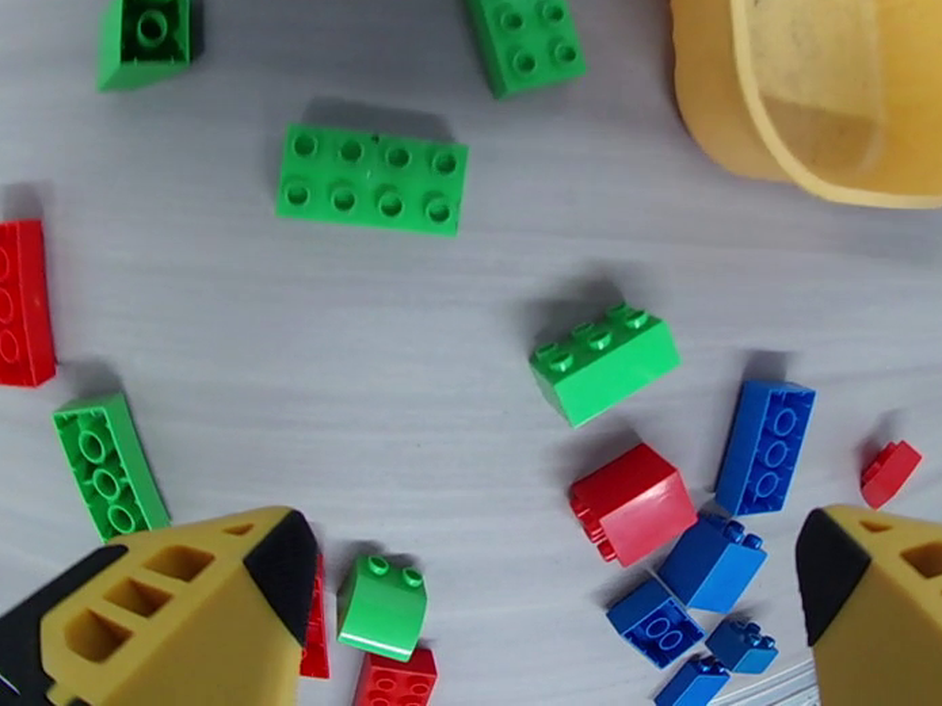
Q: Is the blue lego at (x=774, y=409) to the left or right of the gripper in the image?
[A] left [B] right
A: B
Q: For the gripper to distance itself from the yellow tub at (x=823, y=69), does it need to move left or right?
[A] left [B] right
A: A
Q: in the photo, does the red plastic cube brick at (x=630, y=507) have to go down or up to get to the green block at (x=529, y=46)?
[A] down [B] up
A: B
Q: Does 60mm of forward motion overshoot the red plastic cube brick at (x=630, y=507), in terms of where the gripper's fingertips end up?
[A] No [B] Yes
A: A
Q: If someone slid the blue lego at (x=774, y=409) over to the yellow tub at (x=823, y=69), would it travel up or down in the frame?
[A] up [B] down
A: A
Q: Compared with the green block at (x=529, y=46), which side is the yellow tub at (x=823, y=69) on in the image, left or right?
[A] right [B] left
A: A
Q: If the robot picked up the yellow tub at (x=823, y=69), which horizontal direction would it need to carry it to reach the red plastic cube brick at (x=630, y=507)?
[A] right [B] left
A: B
